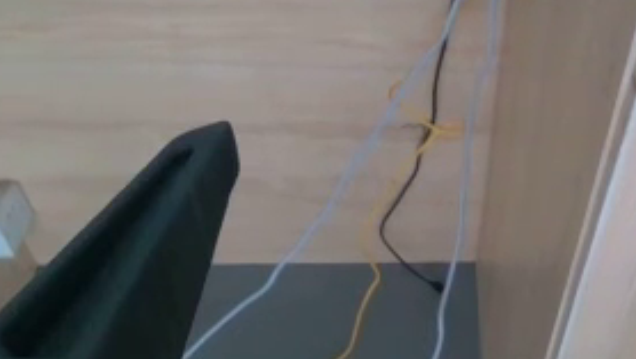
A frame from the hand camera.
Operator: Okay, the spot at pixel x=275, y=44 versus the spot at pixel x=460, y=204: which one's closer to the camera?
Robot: The spot at pixel x=275, y=44
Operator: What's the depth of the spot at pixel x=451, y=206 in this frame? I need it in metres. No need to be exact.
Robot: 1.13 m
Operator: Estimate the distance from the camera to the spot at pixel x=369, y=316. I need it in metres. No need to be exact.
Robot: 1.17 m
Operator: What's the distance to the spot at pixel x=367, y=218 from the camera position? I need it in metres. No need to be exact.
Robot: 1.18 m
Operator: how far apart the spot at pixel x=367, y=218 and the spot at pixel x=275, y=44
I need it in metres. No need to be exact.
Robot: 0.34 m
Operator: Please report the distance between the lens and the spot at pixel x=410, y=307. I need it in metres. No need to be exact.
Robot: 1.17 m
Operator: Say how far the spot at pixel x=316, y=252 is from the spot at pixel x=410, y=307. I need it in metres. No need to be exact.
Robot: 0.18 m
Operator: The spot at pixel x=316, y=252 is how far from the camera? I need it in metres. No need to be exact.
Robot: 1.25 m
